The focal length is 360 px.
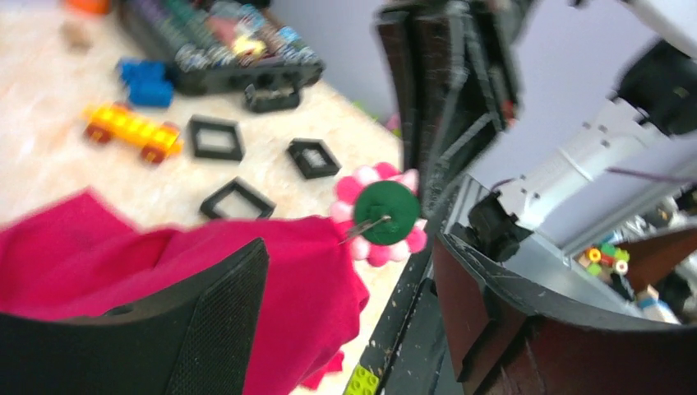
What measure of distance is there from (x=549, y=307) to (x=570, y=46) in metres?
0.765

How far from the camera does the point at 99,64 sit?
1.745ft

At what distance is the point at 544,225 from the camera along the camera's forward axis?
862 mm

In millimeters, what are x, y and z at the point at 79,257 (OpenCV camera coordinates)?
(-249, 55, 318)

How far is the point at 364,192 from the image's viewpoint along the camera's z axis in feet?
0.711

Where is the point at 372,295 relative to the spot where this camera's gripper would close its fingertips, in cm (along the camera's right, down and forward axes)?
(2.6, 11.6, 34.4)

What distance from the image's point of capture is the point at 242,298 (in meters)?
0.109

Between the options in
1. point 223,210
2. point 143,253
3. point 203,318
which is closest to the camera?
point 203,318

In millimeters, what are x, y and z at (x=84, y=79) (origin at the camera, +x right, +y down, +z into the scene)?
(-384, -168, 499)

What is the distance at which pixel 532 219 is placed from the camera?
1.641 feet

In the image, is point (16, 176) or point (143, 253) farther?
point (16, 176)

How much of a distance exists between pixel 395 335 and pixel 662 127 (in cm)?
40.1

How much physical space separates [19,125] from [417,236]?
479 mm

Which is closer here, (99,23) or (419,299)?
(419,299)

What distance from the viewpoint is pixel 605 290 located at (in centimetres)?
81.7

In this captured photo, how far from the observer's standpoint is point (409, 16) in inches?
7.94

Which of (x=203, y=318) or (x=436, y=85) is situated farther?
(x=436, y=85)

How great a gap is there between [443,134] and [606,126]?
0.333 meters

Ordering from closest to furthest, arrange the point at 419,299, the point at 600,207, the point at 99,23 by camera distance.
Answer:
the point at 419,299 < the point at 99,23 < the point at 600,207

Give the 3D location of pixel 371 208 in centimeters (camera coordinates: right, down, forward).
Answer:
(1.1, 0.7, 21.6)

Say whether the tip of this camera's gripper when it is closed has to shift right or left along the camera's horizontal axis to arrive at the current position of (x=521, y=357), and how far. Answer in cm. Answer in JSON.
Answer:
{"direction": "right", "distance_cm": 3.4}

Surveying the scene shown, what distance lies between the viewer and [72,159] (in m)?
0.413

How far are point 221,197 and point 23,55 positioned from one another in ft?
1.092

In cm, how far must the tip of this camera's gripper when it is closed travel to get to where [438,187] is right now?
10.1

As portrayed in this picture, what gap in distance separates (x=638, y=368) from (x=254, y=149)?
571mm

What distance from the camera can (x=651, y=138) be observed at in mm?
405

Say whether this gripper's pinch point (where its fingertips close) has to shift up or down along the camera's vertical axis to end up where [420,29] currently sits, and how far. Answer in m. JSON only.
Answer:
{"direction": "up", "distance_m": 0.113}
